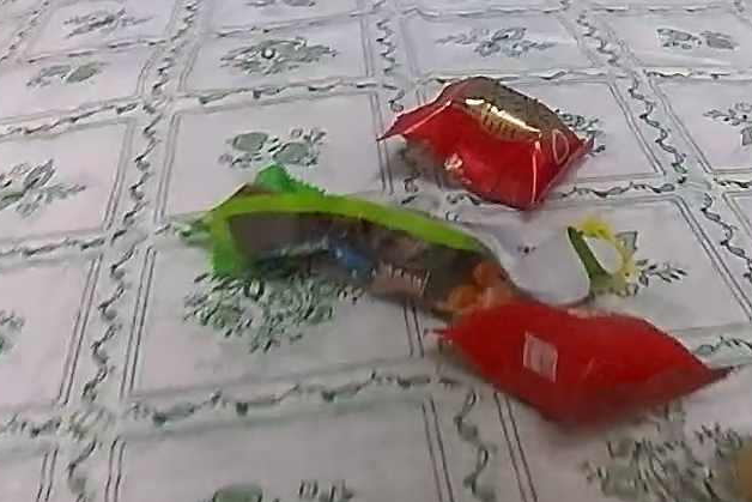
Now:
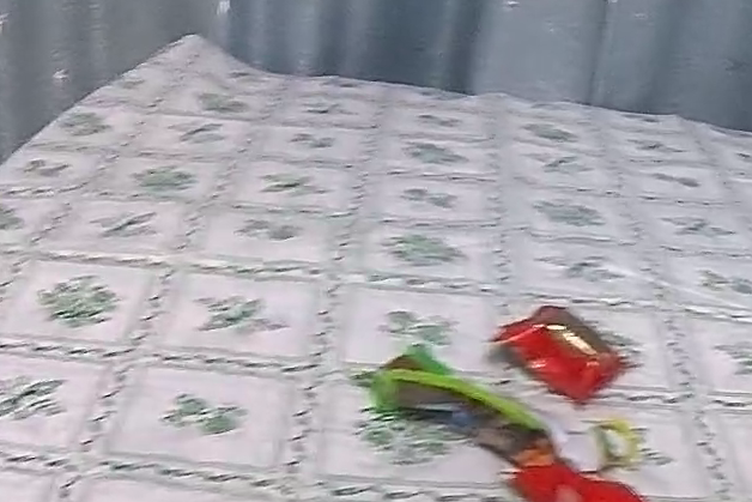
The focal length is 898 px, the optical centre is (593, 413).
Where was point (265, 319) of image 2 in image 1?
[57, 185]
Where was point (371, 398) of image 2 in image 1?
[210, 258]
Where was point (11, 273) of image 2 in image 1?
out of view
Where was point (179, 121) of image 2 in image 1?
out of view
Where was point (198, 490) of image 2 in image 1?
out of view
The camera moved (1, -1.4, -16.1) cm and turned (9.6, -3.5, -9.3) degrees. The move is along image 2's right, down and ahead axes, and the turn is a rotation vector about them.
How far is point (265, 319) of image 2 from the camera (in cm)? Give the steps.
Same point in image 1: (57, 185)
Lens distortion: too large to triangulate
Depth ≈ 47.3 cm
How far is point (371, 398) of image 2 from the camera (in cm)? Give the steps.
Same point in image 1: (210, 258)
Lens distortion: too large to triangulate
Depth ≈ 43.8 cm
